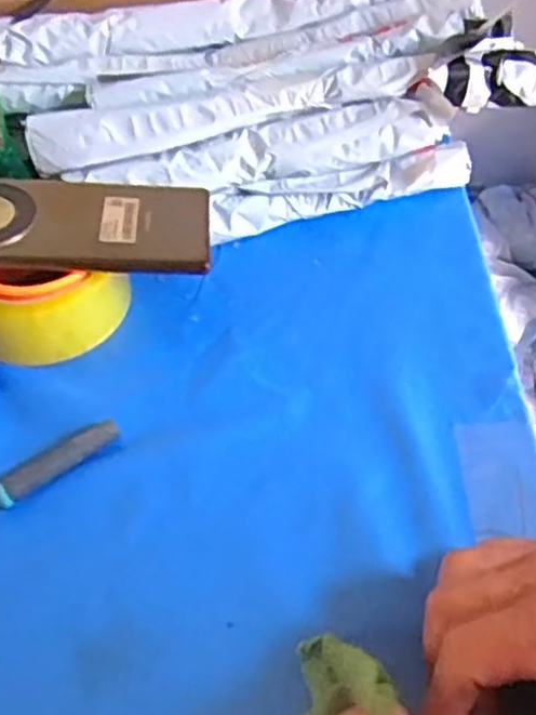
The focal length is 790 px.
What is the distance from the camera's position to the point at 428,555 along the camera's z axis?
38.2cm

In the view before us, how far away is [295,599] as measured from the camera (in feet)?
1.241

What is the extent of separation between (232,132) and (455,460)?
26.6 cm

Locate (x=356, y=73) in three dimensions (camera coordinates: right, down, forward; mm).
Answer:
(60, -196, 525)

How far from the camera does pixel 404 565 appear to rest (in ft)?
1.255

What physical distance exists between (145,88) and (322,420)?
269mm

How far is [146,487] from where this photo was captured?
1.391 feet

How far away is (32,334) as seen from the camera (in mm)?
468

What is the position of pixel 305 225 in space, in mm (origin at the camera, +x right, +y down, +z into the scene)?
(26, -93, 543)

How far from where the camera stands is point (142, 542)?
40.4 centimetres

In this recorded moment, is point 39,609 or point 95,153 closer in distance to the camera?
point 39,609

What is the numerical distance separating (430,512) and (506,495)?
0.130 feet

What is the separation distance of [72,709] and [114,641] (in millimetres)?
30

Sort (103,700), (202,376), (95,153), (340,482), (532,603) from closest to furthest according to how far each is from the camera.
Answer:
(532,603)
(103,700)
(340,482)
(202,376)
(95,153)

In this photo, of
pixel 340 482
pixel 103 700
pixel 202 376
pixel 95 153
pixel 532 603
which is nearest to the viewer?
pixel 532 603

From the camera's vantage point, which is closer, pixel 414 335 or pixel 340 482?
pixel 340 482

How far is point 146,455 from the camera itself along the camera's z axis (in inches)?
17.15

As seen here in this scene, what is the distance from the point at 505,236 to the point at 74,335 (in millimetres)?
698

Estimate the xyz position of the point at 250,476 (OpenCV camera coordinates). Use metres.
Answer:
(-0.008, 0.062, 0.425)

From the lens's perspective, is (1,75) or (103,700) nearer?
(103,700)

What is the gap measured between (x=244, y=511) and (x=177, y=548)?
0.037 metres

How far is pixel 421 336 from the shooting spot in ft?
1.559

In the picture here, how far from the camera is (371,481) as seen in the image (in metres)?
0.416
